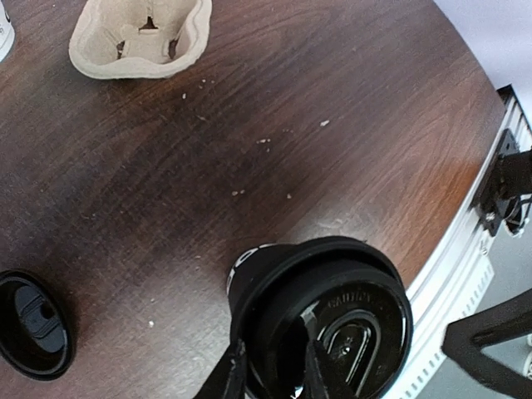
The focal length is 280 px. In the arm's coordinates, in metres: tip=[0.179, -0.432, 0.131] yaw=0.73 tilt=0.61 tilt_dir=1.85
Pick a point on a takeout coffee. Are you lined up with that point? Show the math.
Takeout coffee: at (320, 312)
Where the gripper would land if it went straight down: (276, 352)
Error right in the picture: about 0.013 m
Error up in the picture: about 0.016 m
Picture right, in the arm's axes = (cos(yaw), sin(yaw)) = (cos(0.73), sin(0.73)) = (0.745, 0.667)
Picture up, in the arm's axes = (-sin(yaw), cos(yaw)) = (-0.667, 0.745)
Move = error right * picture right + error up * picture up = 0.013 * (0.745, 0.667) + 0.016 * (-0.667, 0.745) = (-0.001, 0.021) m
Goal = tip + move = (0.179, -0.432) + (-0.001, 0.021) = (0.178, -0.411) m
Length of the move = sqrt((-0.001)^2 + 0.021^2) = 0.021 m
Lined up (within 0.02 m)? 0.021 >= 0.02, so no
